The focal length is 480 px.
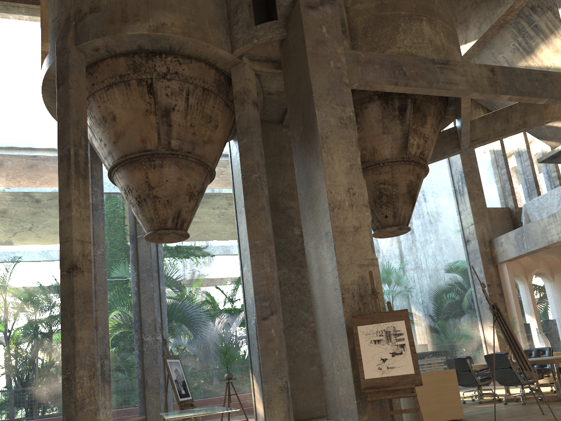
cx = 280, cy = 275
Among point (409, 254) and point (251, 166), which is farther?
point (409, 254)

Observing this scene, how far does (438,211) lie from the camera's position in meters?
57.4

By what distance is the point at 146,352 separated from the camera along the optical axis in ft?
35.7

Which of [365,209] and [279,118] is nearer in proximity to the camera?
[365,209]

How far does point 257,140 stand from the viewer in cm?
821

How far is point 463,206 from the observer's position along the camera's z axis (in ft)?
46.6

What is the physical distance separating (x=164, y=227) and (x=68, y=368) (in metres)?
3.05

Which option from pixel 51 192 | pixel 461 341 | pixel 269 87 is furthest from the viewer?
pixel 461 341

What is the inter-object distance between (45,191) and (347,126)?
42107 millimetres

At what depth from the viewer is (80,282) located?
22.4 ft

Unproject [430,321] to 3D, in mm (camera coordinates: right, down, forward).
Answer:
(16674, 5100, 53578)

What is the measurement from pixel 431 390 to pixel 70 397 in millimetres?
4971

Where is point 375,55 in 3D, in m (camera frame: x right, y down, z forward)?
(1.69, -3.93, 8.59)

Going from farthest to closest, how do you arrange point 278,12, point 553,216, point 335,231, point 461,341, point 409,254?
1. point 409,254
2. point 461,341
3. point 553,216
4. point 278,12
5. point 335,231

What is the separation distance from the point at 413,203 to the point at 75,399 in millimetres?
7443

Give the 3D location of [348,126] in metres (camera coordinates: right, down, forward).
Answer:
(0.98, -2.16, 7.00)

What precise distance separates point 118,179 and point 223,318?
35245 millimetres

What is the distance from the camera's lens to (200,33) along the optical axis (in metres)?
7.85

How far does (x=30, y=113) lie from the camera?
77.8 ft

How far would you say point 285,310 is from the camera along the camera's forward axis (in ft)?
32.8

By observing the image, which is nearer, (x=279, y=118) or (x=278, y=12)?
(x=278, y=12)

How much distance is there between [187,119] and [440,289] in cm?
4904

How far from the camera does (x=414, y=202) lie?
33.6 feet
